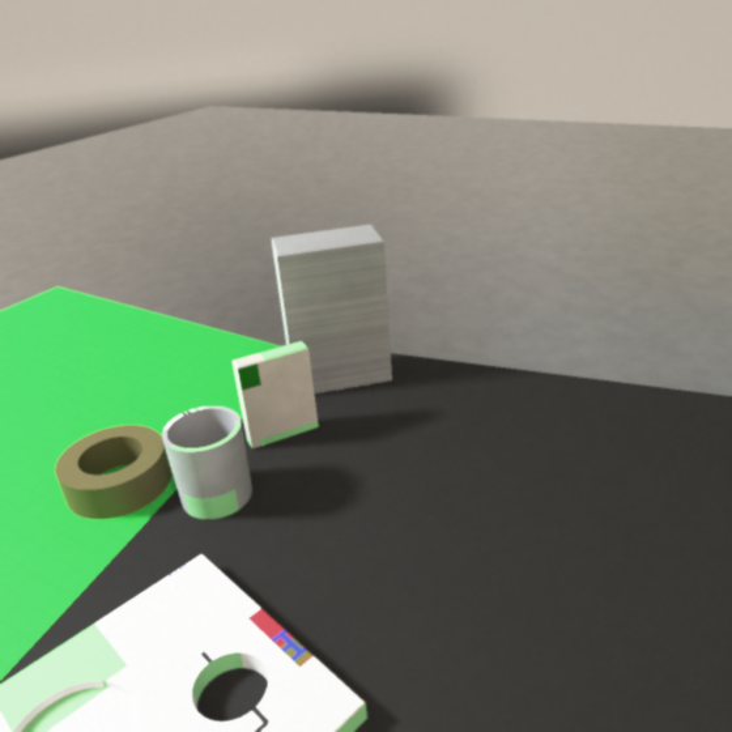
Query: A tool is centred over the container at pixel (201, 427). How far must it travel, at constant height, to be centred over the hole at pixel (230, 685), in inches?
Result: 5 inches.
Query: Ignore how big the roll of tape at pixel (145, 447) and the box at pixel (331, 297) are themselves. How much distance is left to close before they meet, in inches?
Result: 3 inches.
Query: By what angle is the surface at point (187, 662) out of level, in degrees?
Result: 0°.
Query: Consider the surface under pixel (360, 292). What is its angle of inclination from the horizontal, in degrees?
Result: 90°.
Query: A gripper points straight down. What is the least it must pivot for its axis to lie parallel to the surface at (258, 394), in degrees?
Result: 0°.
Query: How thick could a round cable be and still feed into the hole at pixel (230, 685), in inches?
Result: 1 inch.
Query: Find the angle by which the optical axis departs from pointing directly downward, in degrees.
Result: 60°.
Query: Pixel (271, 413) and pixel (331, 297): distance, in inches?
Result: 3 inches.
